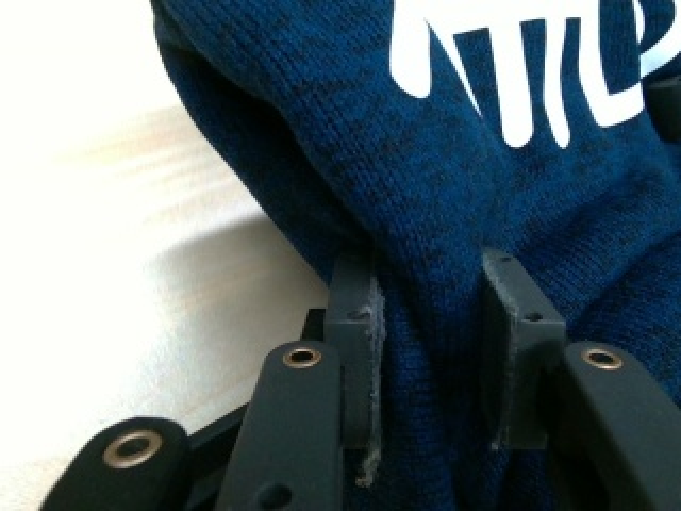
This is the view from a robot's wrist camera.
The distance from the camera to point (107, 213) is 14.8 centimetres.
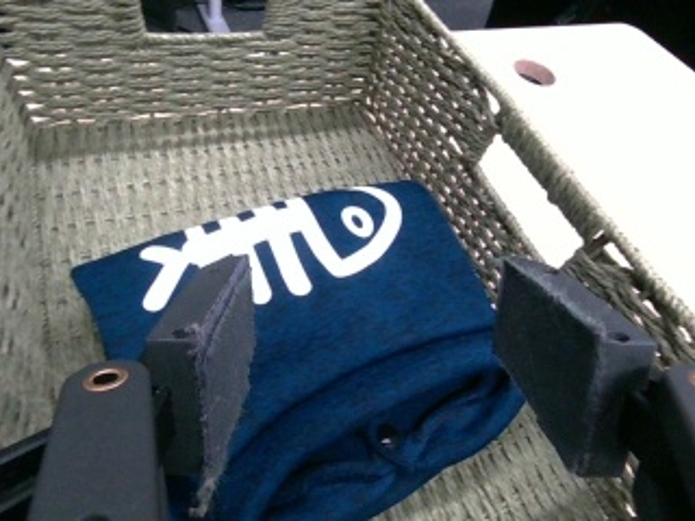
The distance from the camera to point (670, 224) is 41.5 centimetres.
